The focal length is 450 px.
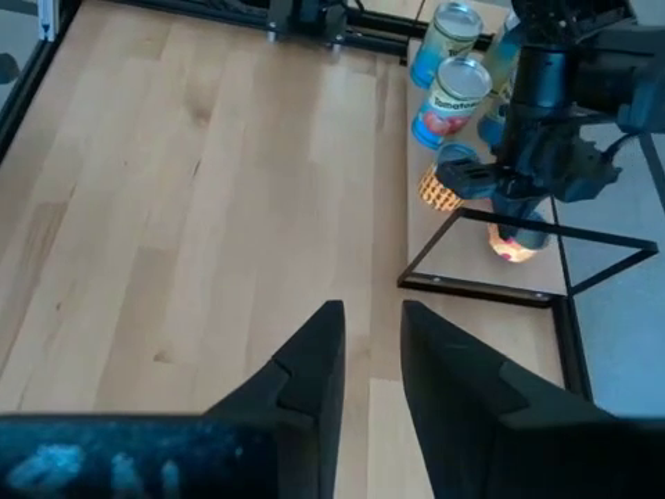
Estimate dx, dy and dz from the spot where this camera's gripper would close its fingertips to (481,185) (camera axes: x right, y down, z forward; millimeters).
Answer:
(135, -79, 322)

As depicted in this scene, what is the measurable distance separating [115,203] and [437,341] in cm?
54.6

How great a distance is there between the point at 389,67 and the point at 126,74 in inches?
16.05

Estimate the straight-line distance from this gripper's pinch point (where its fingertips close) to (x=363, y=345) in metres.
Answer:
0.425

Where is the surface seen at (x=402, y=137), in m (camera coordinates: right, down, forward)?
(0.105, -0.167, 0.676)

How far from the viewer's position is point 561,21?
361 millimetres

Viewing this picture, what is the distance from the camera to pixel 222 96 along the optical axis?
2.122 ft

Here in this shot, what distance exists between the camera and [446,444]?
0.251 ft

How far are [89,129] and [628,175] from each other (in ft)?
6.911

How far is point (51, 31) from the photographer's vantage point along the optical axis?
2.058ft

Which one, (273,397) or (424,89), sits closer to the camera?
(273,397)

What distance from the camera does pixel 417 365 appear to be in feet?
0.296

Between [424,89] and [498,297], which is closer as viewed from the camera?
[498,297]

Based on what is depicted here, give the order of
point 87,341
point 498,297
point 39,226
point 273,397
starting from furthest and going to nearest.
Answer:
1. point 498,297
2. point 39,226
3. point 87,341
4. point 273,397

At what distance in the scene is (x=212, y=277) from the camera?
0.523 m

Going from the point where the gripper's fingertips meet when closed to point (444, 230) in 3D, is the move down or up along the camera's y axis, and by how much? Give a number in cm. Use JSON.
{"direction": "up", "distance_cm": 3.6}

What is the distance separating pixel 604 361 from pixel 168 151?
60.77 inches

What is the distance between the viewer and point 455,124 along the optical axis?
1.879 feet

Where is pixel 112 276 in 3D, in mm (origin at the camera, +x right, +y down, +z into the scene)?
(-250, 31, 501)

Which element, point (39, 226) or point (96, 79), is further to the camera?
point (96, 79)

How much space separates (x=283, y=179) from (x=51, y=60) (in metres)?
0.376

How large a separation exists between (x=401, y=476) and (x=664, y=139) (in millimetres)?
2329

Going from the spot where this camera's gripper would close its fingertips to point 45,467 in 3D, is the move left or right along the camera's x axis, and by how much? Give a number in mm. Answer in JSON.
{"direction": "left", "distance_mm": 29}

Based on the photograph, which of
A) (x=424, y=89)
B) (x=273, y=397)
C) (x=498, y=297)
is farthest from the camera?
(x=424, y=89)

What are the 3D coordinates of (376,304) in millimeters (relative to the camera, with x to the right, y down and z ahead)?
(53, 66, 549)

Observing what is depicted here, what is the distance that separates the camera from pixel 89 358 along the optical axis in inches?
18.07

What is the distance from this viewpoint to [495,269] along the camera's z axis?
54.7 cm
